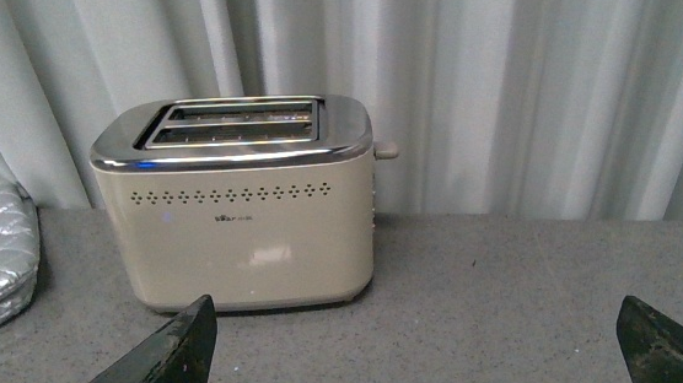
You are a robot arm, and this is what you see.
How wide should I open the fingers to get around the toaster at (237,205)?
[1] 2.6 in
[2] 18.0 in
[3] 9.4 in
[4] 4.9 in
3
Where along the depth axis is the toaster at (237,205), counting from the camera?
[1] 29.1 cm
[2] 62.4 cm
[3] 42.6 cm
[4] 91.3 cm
3
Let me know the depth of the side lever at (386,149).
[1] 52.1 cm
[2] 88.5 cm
1
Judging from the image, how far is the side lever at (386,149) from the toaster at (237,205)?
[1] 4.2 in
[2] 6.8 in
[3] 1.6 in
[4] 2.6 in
2
